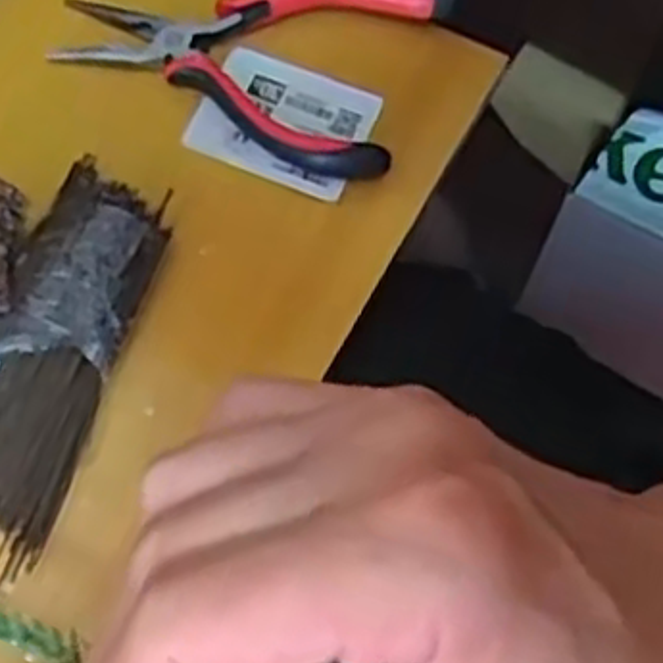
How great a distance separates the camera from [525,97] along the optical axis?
28.93 inches

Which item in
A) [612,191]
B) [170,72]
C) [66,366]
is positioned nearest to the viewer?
[66,366]

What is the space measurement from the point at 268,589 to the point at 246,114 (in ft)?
0.822

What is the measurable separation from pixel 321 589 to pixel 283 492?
2.6 cm

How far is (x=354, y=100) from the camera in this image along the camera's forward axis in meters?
0.419

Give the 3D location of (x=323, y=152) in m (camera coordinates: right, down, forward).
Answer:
(-0.003, -0.061, 0.395)

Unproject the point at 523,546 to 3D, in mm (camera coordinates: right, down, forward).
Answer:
(30, 33, 183)

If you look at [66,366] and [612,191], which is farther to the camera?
[612,191]

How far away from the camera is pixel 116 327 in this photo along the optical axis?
358 millimetres

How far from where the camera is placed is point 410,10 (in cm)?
42.8

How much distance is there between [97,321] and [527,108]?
0.448m

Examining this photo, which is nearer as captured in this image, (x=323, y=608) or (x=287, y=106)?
(x=323, y=608)

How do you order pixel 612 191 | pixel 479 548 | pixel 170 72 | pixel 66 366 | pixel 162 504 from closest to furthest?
pixel 479 548 < pixel 162 504 < pixel 66 366 < pixel 170 72 < pixel 612 191

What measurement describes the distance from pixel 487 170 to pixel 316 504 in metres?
0.784

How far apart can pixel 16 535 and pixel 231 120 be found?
0.161 meters

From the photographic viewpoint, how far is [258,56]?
1.390 feet

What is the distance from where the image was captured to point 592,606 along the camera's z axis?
0.613ft

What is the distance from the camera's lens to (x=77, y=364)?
13.79 inches

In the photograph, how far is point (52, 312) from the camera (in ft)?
1.162

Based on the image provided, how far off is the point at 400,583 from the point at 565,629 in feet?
0.093

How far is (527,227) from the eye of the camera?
3.249 feet

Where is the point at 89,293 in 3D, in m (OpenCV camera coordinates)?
(-0.075, -0.012, 0.358)

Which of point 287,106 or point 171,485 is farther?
point 287,106
